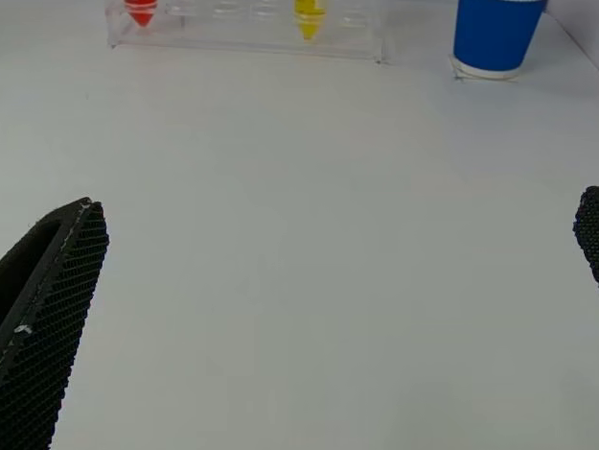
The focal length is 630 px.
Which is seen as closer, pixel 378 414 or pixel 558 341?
pixel 378 414

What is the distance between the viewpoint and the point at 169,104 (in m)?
0.452

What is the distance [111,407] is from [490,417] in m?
0.152

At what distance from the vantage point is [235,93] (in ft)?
1.550

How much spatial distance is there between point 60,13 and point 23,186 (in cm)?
29.5

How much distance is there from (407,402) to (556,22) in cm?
52.6

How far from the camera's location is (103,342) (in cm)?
27.1

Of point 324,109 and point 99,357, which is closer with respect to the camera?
point 99,357

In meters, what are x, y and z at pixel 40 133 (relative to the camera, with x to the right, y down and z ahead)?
(-0.171, -0.060, 0.410)

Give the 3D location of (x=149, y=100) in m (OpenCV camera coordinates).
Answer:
(-0.109, -0.091, 0.456)

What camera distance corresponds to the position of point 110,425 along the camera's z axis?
0.779 feet

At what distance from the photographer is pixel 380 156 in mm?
409

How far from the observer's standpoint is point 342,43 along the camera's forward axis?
544mm

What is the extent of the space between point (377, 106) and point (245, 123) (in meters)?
0.102

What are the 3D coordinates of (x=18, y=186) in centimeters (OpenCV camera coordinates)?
(-16.3, -2.2, 36.1)

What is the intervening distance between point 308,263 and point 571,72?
355mm

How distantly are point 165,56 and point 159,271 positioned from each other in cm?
27.0

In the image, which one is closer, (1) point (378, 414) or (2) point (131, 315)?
(1) point (378, 414)

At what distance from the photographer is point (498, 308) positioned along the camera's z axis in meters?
0.302

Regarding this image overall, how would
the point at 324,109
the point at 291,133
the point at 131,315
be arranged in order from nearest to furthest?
1. the point at 131,315
2. the point at 291,133
3. the point at 324,109

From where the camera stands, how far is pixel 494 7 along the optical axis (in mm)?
478

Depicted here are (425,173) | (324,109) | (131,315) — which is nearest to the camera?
(131,315)

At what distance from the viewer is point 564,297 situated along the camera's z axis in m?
0.311
